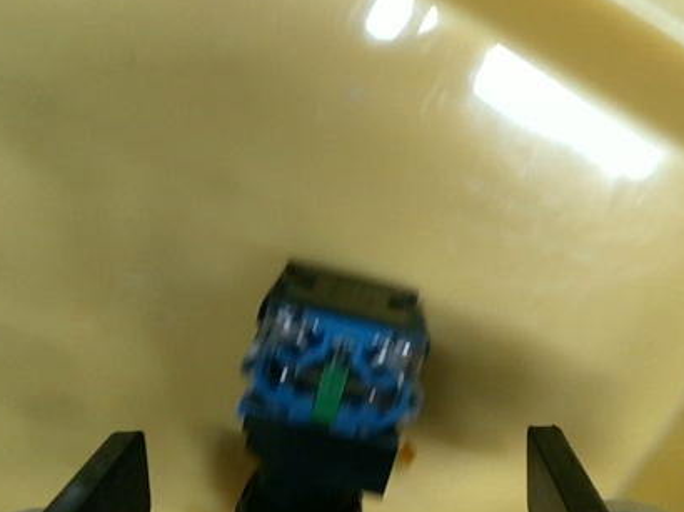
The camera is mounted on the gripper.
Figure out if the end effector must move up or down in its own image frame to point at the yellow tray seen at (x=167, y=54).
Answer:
up
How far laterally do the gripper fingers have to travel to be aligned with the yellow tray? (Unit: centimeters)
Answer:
left by 3.6 cm
